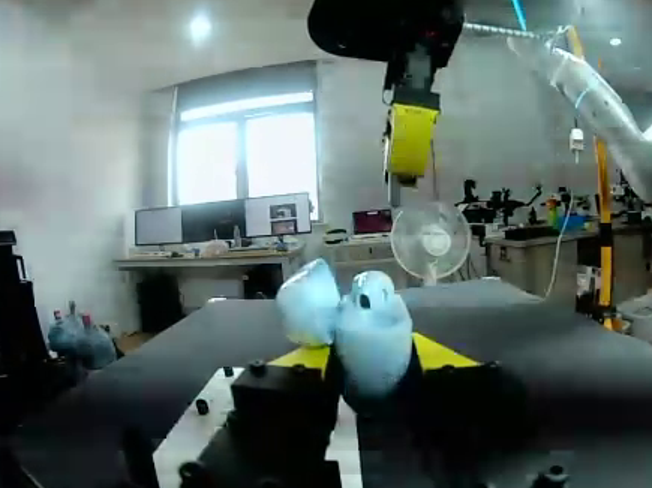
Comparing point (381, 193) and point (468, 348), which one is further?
point (381, 193)

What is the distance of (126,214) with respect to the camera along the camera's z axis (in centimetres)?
259.5

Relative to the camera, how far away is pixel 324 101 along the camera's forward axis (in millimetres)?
2766

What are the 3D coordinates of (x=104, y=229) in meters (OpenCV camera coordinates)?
(-1.980, -0.075, 2.287)

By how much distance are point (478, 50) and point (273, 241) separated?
2.726 metres

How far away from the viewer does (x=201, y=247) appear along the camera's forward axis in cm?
242.0

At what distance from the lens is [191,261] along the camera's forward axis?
87.11 inches

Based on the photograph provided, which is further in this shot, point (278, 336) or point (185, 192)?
point (185, 192)

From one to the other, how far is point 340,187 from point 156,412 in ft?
8.689

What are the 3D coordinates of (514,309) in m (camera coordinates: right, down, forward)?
(0.306, 0.115, 0.446)

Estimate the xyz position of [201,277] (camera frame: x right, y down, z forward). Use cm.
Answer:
(-120.4, 33.6, 287.0)

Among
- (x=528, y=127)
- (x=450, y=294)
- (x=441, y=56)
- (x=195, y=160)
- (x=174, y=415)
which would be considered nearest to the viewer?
(x=441, y=56)

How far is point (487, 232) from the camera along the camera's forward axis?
1698mm

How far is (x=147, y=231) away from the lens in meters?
2.645

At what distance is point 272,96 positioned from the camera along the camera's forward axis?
9.317 ft

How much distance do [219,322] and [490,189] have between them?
2.744 meters

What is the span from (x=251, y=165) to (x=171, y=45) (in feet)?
4.701

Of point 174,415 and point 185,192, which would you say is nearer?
point 174,415

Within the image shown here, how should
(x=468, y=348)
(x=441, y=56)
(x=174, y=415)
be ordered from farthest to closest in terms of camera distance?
(x=468, y=348) → (x=174, y=415) → (x=441, y=56)

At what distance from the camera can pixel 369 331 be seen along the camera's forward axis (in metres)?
0.103

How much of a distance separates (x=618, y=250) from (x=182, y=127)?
4.020m

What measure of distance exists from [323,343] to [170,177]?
3356 millimetres

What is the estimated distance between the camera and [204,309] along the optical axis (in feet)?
2.167
